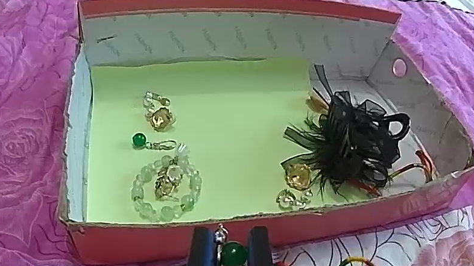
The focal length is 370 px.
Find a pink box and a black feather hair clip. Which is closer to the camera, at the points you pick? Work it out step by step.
Pink box: pixel (172, 27), depth ~ 27.0 cm
Black feather hair clip: pixel (353, 144), depth ~ 23.2 cm
Depths: 23.2 < 27.0
Closer to the camera: black feather hair clip
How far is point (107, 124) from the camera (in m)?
0.269
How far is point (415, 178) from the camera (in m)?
0.267
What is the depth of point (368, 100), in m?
0.326
